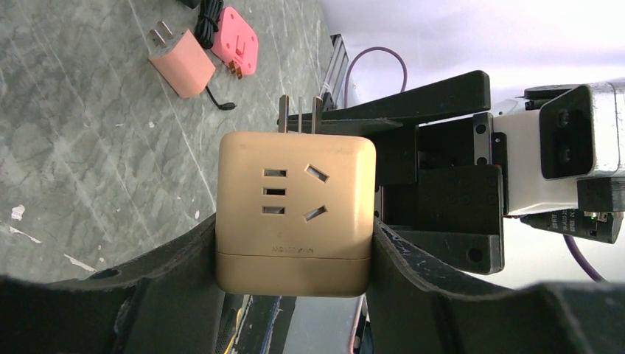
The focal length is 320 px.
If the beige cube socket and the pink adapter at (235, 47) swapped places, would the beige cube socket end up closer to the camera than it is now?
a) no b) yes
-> a
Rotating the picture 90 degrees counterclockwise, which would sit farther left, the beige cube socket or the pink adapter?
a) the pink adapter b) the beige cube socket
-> a
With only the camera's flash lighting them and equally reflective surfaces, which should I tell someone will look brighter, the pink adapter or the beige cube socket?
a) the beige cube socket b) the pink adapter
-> a
